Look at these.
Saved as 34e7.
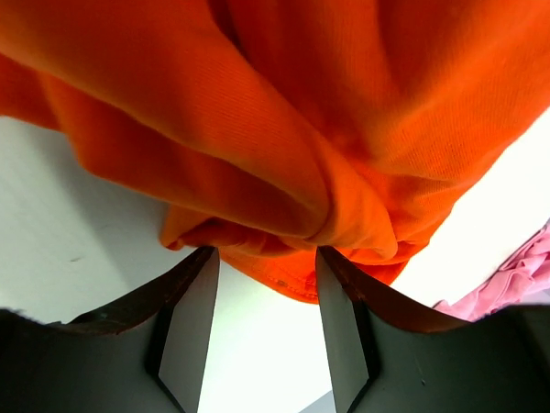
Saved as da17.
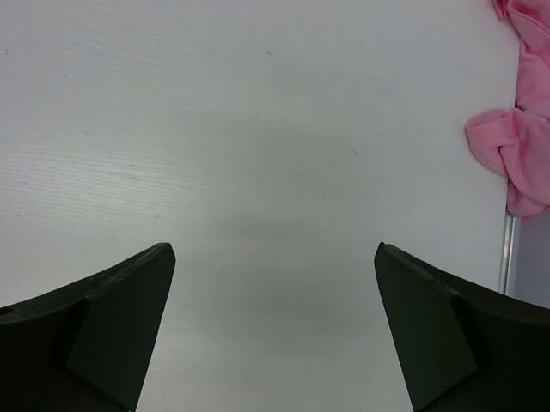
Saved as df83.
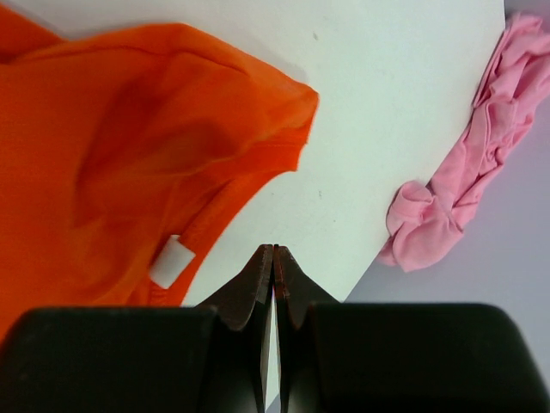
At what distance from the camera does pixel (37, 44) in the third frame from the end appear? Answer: 6.8 centimeters.
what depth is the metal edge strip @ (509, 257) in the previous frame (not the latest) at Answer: 35.9 centimeters.
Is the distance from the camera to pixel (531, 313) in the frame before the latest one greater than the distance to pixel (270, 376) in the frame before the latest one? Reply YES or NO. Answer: NO.
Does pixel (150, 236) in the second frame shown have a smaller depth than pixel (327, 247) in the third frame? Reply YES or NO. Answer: YES.
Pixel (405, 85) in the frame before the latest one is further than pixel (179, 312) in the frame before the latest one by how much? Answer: 5.6 centimeters.
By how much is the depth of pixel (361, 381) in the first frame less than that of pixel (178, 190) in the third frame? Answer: 10.2 centimeters.
